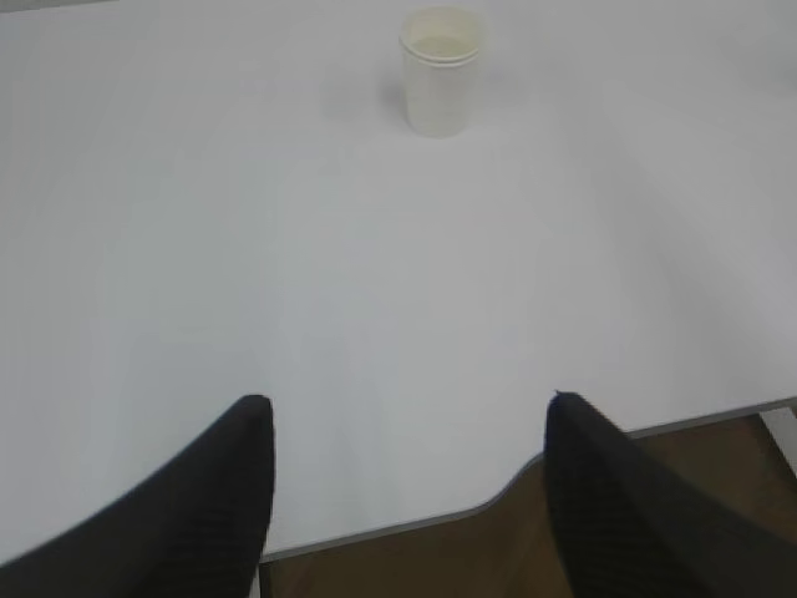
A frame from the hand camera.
the paper cup in-plane TCP correction: 2.8 centimetres right and 5.3 centimetres up
